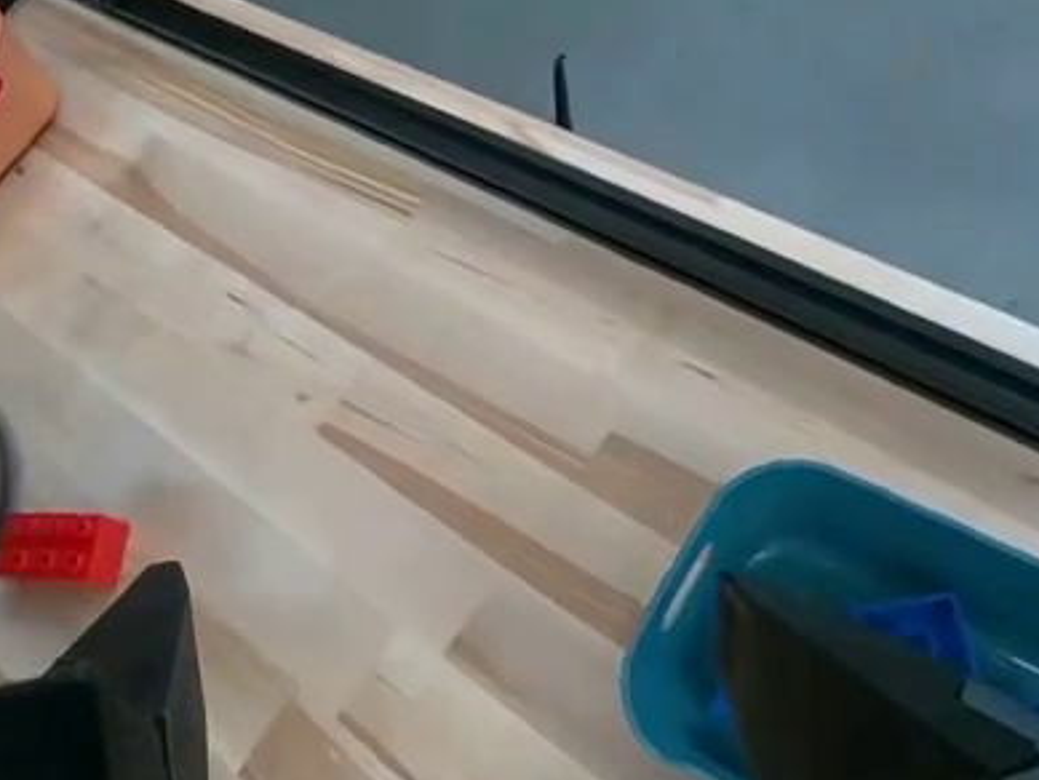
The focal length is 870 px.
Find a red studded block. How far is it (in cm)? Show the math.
Pixel: (62, 546)
Opposite edges: (58, 580), (64, 513)
Apparent size = √((64 − 58)² + (580 − 513)²) = 67 px
Real size ≈ 3.0 cm
Depth = focal length × real size / apparent size = 870 × 3.0 / 67 = 39.0 cm
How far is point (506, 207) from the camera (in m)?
0.407
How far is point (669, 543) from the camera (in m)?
0.334
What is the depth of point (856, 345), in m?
0.329
